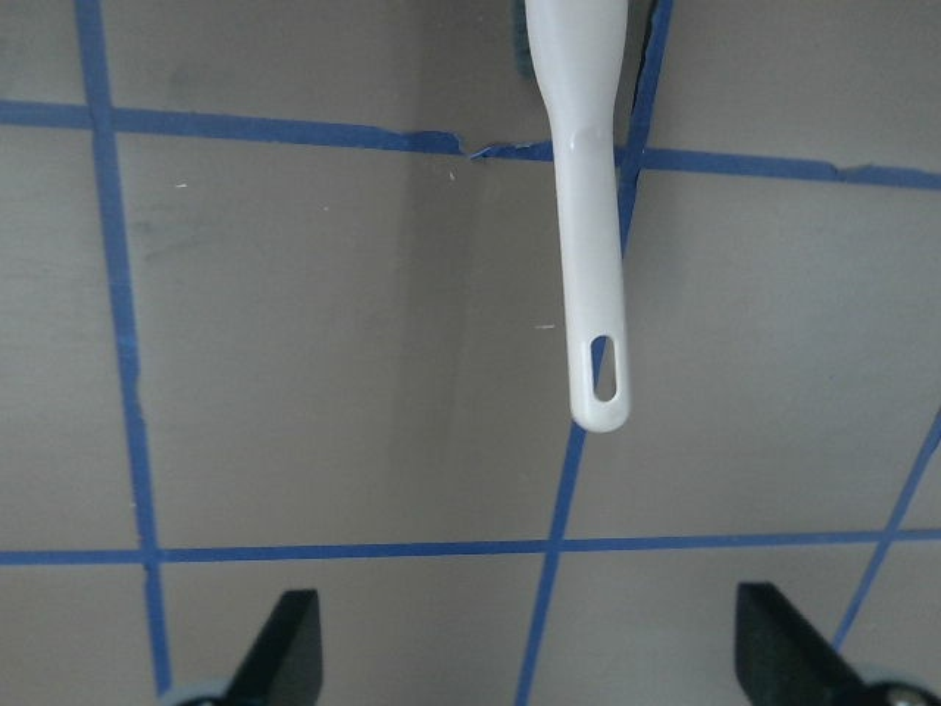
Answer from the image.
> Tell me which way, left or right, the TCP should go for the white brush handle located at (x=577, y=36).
Right, I think.
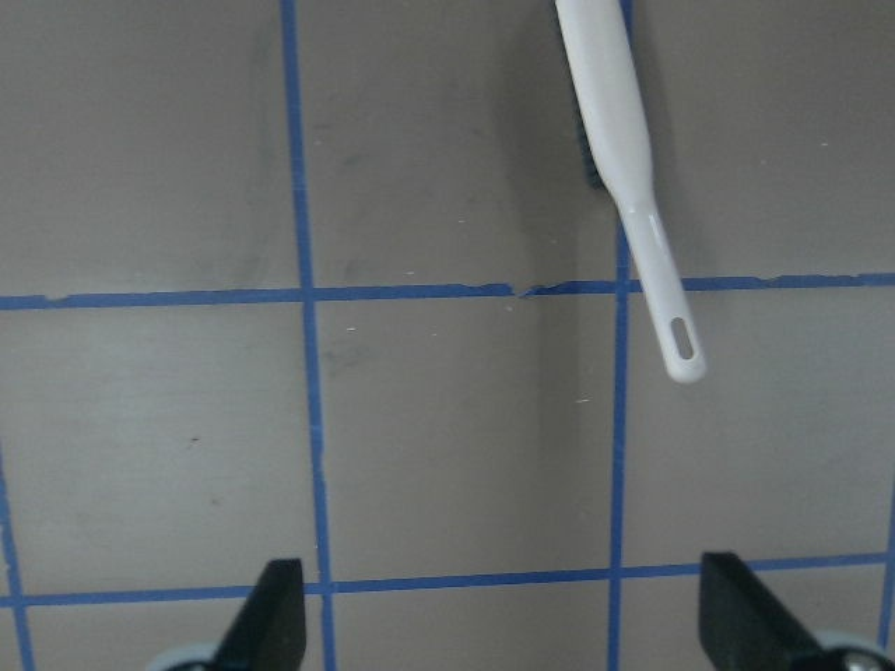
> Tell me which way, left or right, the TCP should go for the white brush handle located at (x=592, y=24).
Right, I think.
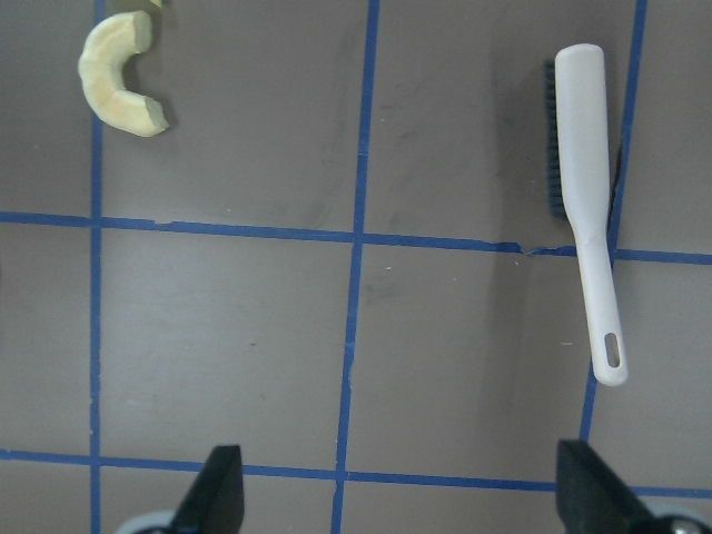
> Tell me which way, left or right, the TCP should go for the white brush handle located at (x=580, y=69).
Right, I think.
